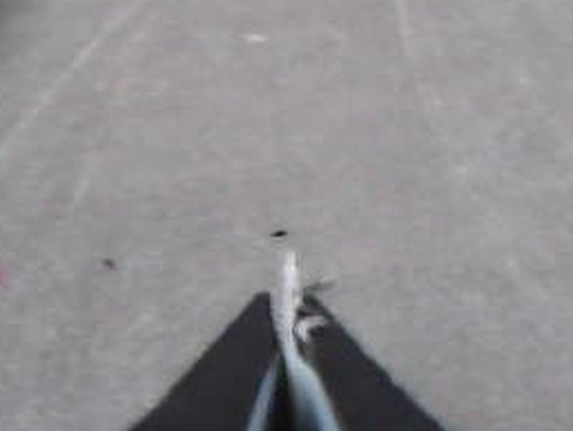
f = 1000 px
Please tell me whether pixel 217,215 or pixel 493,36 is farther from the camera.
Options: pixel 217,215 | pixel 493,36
pixel 493,36
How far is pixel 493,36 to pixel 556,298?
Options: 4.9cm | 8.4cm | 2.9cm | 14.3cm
14.3cm
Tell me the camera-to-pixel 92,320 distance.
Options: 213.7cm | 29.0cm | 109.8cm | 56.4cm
29.0cm
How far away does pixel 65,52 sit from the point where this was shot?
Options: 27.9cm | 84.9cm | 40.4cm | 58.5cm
40.4cm
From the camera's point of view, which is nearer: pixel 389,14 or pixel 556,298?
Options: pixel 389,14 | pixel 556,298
pixel 556,298
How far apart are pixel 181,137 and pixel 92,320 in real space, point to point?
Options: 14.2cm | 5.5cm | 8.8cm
8.8cm
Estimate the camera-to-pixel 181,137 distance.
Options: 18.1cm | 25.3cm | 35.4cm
35.4cm
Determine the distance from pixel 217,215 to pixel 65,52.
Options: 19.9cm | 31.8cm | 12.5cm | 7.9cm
12.5cm
